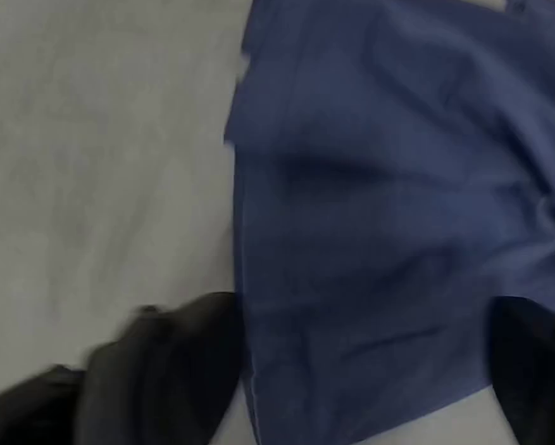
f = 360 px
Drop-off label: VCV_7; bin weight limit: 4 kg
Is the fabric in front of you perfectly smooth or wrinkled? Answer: It is wrinkled, with part of it folded over.
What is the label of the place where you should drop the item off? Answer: VCV_7
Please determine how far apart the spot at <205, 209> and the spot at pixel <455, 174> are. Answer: 4.4 in
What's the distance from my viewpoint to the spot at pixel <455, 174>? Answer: 5.8 in
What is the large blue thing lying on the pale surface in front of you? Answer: It is a piece of blue cloth, possibly a garment.
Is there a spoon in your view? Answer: No, there isn't.
